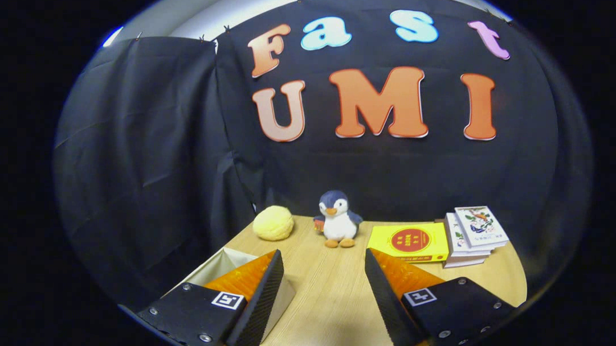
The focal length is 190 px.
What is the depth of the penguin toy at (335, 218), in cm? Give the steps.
Actual span ≈ 13.6 cm
Endpoints: (321, 214), (357, 226)
Span in the image = √((357 − 321)² + (226 − 214)²) = 38 px
Distance = focal length × actual span / span in the image = 190 × 13.6 / 38 = 68.0 cm
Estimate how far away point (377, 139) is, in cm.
71.7
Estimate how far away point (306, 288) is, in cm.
45.8
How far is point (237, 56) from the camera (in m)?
0.799
